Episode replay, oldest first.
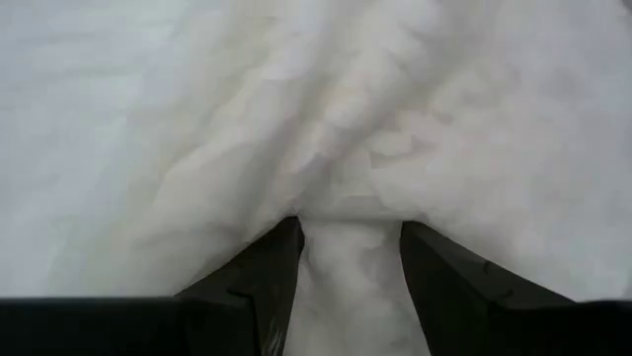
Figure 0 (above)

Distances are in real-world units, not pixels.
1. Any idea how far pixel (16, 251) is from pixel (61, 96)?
around 5.0 cm
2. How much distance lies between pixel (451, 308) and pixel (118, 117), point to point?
around 11.5 cm
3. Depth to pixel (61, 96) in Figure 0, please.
around 10.5 cm
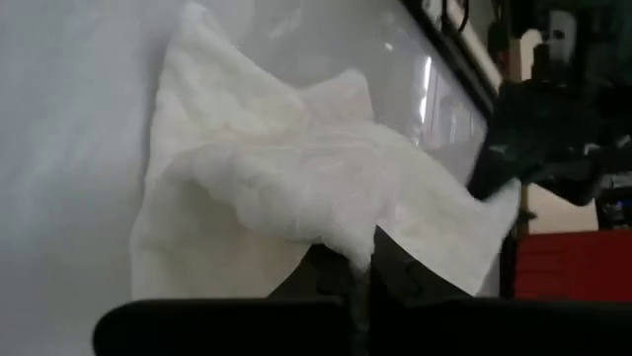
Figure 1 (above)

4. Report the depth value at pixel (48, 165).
around 15.0 cm
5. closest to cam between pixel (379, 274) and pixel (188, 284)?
pixel (379, 274)
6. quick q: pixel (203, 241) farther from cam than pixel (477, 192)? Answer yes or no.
no
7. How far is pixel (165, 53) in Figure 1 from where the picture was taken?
around 19.9 cm
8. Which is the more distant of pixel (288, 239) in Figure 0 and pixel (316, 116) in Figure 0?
pixel (316, 116) in Figure 0
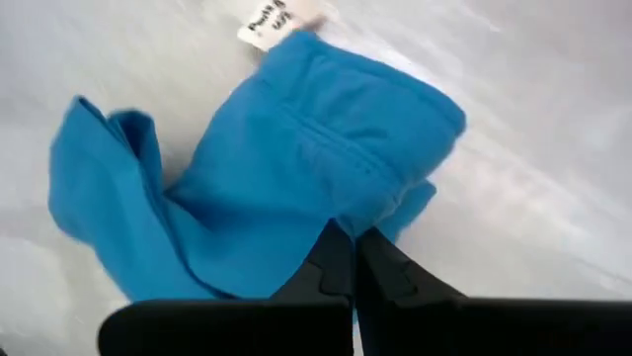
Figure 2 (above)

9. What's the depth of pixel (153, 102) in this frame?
around 23.9 cm
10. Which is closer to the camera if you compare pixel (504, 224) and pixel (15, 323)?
pixel (504, 224)
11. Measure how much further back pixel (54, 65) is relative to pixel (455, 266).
around 8.8 cm
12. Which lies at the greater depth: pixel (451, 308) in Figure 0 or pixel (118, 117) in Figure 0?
pixel (118, 117) in Figure 0
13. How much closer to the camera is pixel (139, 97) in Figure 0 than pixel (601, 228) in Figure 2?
5.3 cm
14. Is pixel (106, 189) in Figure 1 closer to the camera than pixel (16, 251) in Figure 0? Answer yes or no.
no
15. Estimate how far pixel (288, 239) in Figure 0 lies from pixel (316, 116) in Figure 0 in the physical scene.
around 4.7 cm
